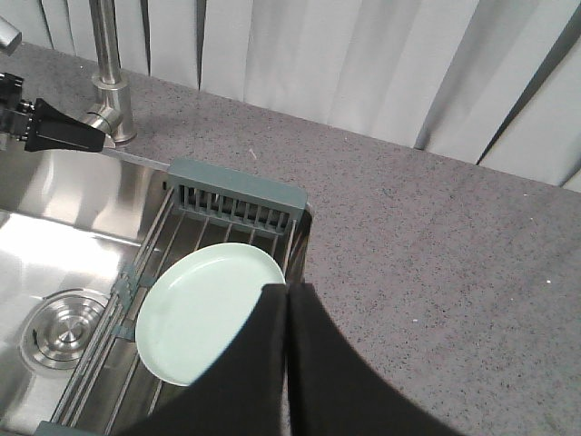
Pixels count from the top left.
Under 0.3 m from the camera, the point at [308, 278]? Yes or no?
No
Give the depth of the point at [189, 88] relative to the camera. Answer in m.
0.717 m
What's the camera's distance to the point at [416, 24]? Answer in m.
0.585 m
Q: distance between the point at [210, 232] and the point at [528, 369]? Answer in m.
0.432 m
